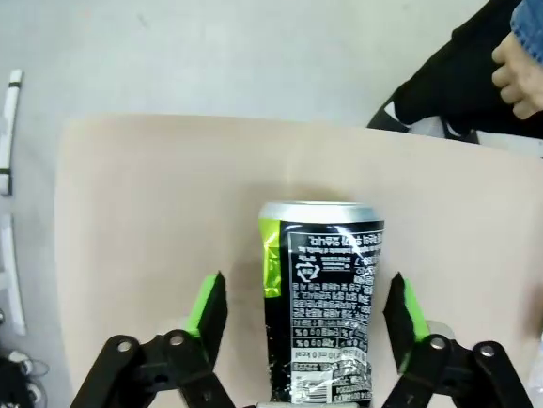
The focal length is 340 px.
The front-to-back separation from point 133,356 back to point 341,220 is 28 mm.
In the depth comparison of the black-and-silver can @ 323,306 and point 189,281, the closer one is the black-and-silver can @ 323,306.
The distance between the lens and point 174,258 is 169 mm.
